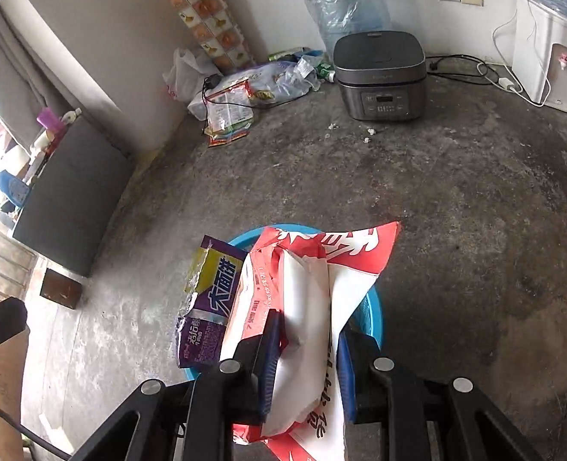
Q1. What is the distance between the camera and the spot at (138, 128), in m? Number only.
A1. 0.991

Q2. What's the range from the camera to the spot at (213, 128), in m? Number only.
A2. 0.920

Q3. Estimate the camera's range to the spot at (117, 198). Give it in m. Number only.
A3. 1.045

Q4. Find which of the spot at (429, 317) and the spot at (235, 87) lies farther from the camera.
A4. spot at (235, 87)

